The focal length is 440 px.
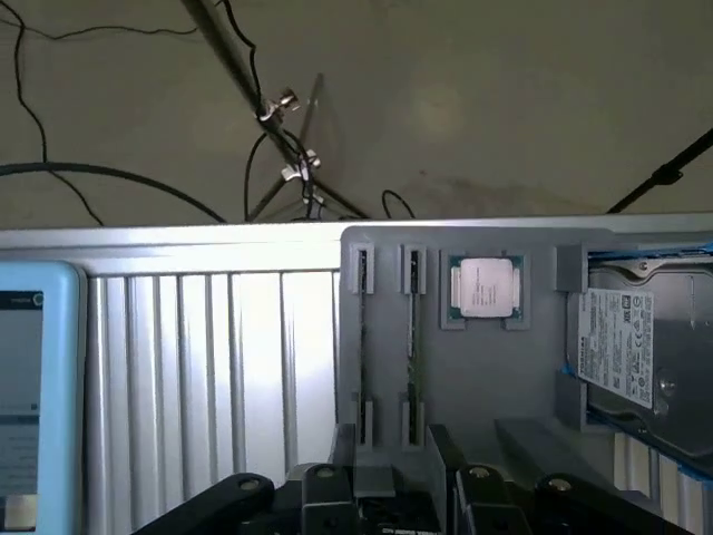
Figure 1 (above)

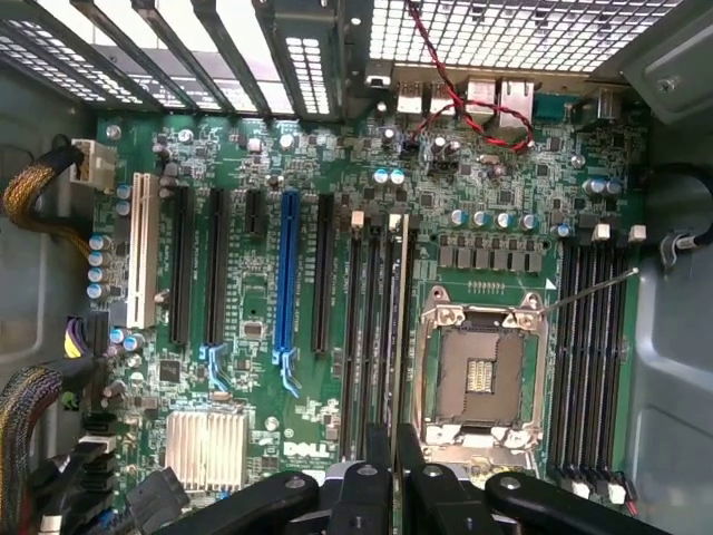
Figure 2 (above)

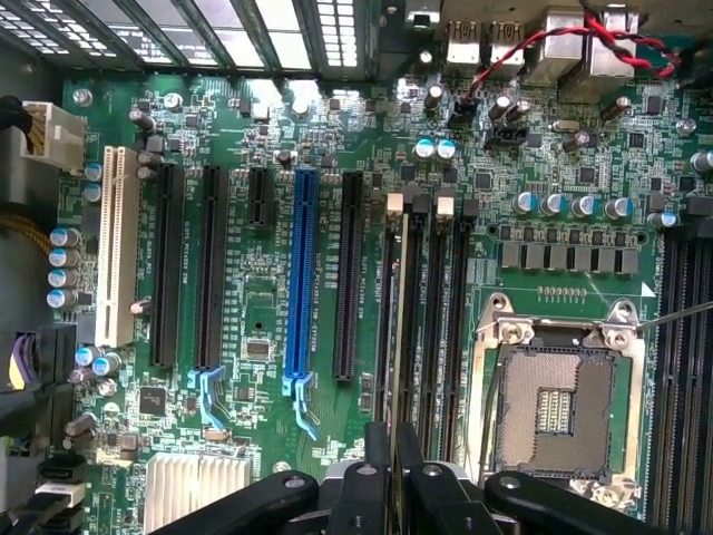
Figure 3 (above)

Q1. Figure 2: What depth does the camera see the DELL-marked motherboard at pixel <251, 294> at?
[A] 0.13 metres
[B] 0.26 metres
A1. B

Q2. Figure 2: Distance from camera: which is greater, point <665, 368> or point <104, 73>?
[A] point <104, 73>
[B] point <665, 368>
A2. B

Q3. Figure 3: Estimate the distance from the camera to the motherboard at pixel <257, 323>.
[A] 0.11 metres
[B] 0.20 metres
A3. B

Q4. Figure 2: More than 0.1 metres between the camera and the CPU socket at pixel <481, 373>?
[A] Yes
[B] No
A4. A

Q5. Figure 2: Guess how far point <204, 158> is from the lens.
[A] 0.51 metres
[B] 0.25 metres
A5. B

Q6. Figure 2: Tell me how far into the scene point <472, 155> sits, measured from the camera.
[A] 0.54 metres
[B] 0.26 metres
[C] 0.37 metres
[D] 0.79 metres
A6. B

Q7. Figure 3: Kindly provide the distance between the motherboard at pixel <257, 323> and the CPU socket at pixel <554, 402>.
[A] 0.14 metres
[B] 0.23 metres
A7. A

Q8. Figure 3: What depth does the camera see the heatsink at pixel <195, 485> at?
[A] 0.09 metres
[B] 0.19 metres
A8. B

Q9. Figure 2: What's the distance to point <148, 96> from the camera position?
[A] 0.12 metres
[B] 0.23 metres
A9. B

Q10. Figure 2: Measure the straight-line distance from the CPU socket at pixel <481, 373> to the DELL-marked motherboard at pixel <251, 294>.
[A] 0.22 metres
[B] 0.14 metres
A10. B

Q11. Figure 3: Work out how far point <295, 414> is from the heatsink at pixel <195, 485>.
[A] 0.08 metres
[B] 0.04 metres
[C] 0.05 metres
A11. C

